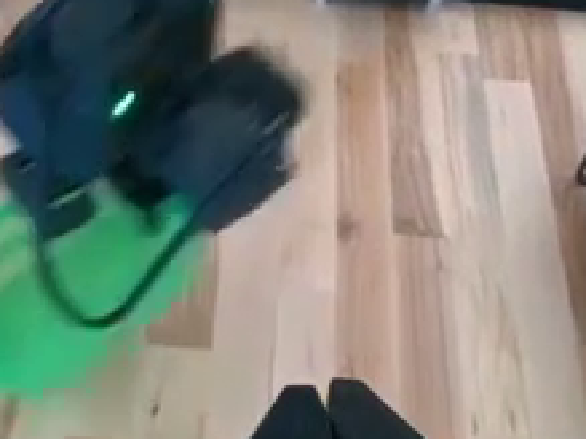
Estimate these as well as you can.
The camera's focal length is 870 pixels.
> If I'm looking through this camera, how far away is the surface at (54,228)? No need to be exact.
18 inches
> Where along the depth axis is the surface at (507,70), counting from the camera? No need to be exact.
32 inches
> Which has the lower depth value, the surface at (461,188) or the surface at (474,376)?
the surface at (474,376)
> From the camera, how far is the surface at (14,167)? No need to be exact.
18 inches
> What distance separates the surface at (413,413) from the camera? No need to be exact.
23 inches
> How far back from the lens is the surface at (448,143)? No need to be exact.
30 inches
> How much distance lies between the surface at (461,188) and the surface at (507,70), point to point? No need to be exact.
6 inches
